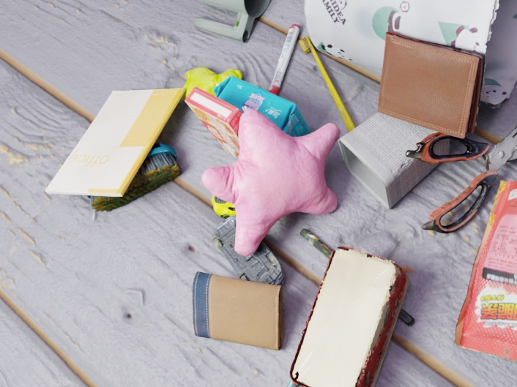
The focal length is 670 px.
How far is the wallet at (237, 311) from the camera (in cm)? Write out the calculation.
Edges: (192, 303), (283, 319)
Physical size across the view ≈ 11.4 cm
Apparent size = √((283 − 192)² + (319 − 303)²) = 92 px
Depth = focal length × physical size / apparent size = 670 × 11.4 / 92 = 83.0 cm
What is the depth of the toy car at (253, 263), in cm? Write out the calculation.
Edges: (223, 220), (281, 285)
Physical size across the view ≈ 11.3 cm
Apparent size = √((281 − 223)² + (285 − 220)²) = 87 px
Depth = focal length × physical size / apparent size = 670 × 11.3 / 87 = 87.0 cm
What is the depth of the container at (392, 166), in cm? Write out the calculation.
Edges: (368, 190), (433, 130)
Physical size across the view ≈ 11.3 cm
Apparent size = √((433 − 368)² + (190 − 130)²) = 88 px
Depth = focal length × physical size / apparent size = 670 × 11.3 / 88 = 86.0 cm
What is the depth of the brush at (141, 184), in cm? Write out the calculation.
Edges: (96, 211), (174, 149)
Physical size across the view ≈ 14.3 cm
Apparent size = √((174 − 96)² + (211 − 149)²) = 100 px
Depth = focal length × physical size / apparent size = 670 × 14.3 / 100 = 95.8 cm
